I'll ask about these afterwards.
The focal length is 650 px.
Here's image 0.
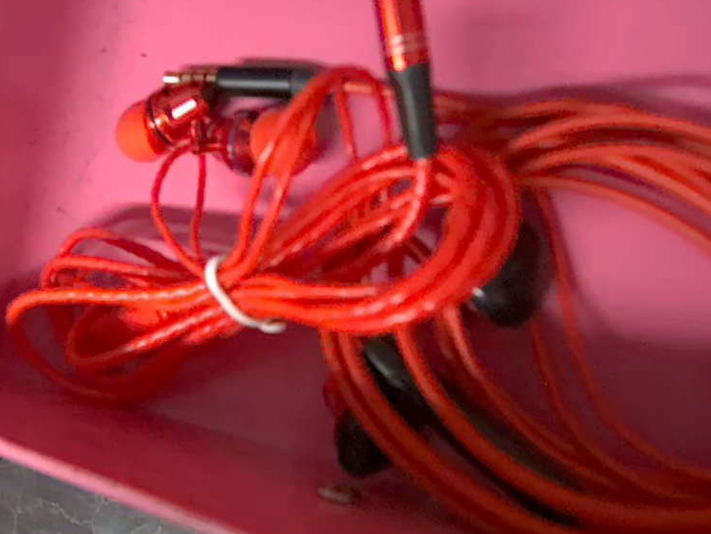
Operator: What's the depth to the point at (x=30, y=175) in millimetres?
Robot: 127
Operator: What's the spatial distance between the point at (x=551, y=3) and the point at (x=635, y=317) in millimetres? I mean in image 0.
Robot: 47
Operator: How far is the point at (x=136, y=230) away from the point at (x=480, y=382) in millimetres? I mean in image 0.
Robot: 73
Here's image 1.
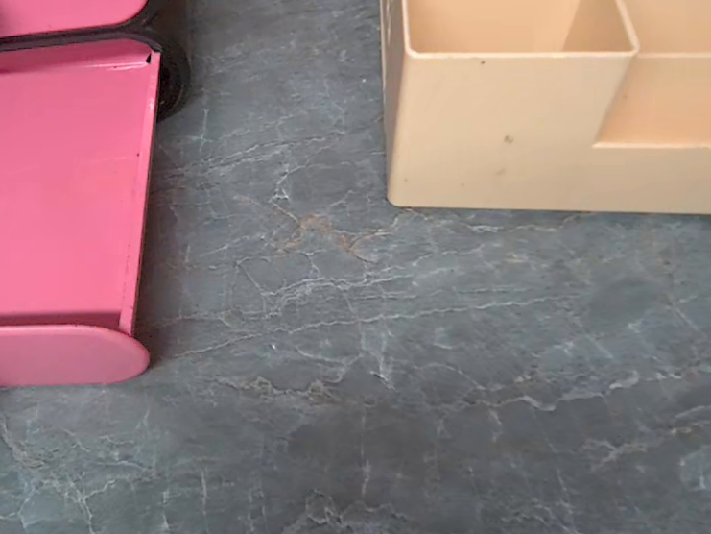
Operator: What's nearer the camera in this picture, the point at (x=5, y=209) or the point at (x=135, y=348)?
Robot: point at (x=135, y=348)
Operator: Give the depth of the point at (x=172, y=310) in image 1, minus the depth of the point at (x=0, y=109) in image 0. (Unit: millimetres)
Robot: 173
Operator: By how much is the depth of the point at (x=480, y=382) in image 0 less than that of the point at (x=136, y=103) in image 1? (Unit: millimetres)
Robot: 248
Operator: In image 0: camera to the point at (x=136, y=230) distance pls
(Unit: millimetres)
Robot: 127
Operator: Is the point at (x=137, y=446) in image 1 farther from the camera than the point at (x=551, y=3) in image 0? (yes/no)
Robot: yes
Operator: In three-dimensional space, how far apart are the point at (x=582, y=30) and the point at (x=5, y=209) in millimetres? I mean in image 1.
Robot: 284
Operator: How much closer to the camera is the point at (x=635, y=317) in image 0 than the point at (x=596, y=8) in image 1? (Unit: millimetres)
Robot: 188
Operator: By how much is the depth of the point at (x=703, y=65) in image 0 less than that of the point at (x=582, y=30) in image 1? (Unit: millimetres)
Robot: 201
